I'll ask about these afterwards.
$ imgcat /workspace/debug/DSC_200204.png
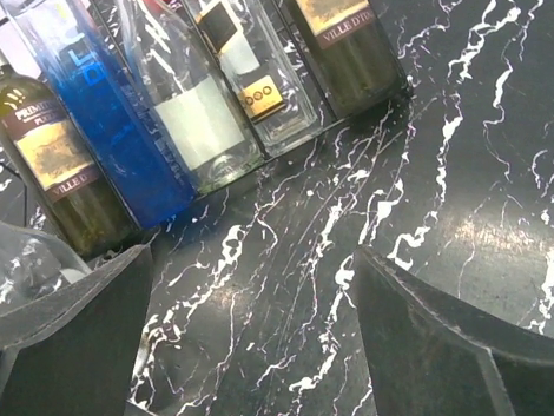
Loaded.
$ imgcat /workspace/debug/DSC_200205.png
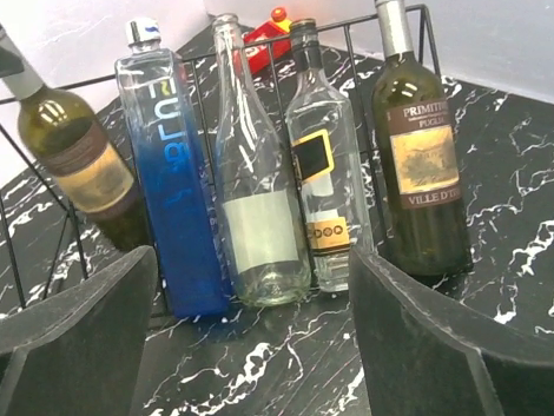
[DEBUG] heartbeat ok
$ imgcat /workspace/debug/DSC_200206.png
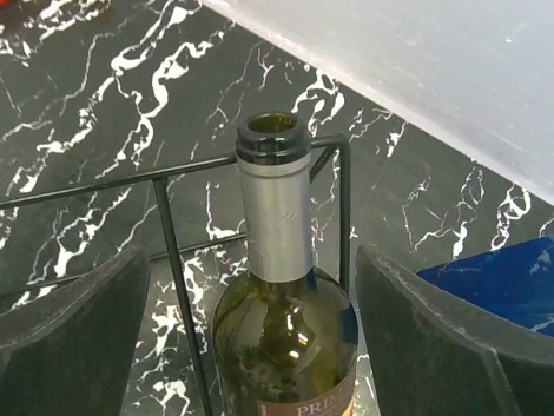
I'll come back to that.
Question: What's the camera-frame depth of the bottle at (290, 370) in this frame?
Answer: 20.8 centimetres.

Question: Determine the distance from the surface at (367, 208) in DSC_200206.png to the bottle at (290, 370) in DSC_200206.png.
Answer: 24.3 centimetres.

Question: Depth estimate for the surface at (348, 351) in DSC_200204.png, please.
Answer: 39.8 centimetres.

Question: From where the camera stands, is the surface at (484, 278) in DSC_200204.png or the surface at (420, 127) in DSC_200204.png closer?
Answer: The surface at (484, 278) in DSC_200204.png.

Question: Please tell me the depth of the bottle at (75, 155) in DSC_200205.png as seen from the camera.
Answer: 43.2 centimetres.

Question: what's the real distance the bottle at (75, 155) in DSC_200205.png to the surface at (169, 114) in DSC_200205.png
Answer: 9.7 centimetres.

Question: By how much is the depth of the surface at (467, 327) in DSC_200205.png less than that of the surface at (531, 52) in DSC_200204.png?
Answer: 39.3 centimetres.

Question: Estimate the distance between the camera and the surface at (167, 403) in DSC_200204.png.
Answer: 43.0 centimetres.

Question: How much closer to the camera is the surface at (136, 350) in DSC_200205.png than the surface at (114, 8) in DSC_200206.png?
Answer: 30.6 centimetres.

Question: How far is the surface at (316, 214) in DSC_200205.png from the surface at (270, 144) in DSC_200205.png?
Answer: 8.5 centimetres.

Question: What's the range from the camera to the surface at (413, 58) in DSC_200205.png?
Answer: 46.2 centimetres.

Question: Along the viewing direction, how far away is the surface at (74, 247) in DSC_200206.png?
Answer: 37.2 centimetres.

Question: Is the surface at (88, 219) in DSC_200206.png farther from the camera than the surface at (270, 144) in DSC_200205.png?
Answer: No.

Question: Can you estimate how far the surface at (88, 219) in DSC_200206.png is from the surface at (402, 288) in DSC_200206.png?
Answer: 33.1 centimetres.

